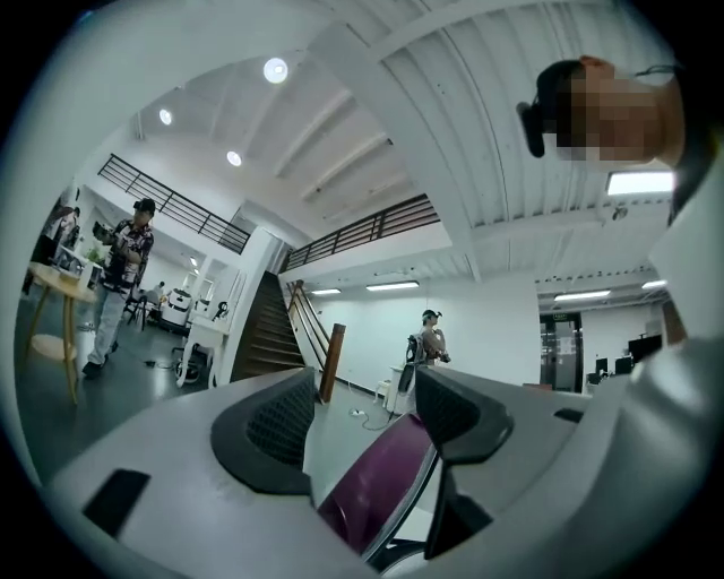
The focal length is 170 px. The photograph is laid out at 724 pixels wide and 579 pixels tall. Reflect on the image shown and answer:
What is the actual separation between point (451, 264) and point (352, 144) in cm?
483.7

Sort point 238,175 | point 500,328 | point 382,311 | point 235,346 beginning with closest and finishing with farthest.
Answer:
point 235,346
point 500,328
point 382,311
point 238,175

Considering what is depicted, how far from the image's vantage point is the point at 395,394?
2.48m

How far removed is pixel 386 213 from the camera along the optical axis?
133.67 inches

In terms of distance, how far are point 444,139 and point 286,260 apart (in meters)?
6.25

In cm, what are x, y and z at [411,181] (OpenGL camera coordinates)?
(151.3, 358.0, -509.7)

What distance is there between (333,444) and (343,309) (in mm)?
3614

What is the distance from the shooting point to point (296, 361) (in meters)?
2.83

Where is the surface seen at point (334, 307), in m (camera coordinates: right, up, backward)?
(-0.962, -0.587, -5.067)

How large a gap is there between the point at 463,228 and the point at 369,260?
160.4 cm

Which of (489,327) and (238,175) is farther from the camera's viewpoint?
(238,175)

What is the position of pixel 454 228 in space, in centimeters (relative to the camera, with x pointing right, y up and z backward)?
(98.4, 65.8, -173.0)

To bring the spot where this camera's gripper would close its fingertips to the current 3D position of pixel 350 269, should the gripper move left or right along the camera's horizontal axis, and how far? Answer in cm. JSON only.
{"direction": "left", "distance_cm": 32.8}

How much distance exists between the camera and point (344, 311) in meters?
4.72

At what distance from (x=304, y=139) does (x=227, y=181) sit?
3.18m

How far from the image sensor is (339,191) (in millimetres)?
6203

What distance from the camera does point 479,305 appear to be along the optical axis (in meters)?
2.67

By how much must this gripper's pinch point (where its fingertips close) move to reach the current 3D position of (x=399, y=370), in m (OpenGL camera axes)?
(0.541, -1.297, -2.478)

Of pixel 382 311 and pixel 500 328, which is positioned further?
pixel 382 311

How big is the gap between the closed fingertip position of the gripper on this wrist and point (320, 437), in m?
2.02

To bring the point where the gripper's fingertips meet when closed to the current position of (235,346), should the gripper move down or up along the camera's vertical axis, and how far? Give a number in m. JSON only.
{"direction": "down", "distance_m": 0.613}

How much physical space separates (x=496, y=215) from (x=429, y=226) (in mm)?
919

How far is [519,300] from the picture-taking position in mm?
2256

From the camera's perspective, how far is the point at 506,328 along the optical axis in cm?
226.1

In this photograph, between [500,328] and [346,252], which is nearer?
[500,328]

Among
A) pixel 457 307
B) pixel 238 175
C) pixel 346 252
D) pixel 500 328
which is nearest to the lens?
pixel 500 328

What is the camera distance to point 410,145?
1.03 metres
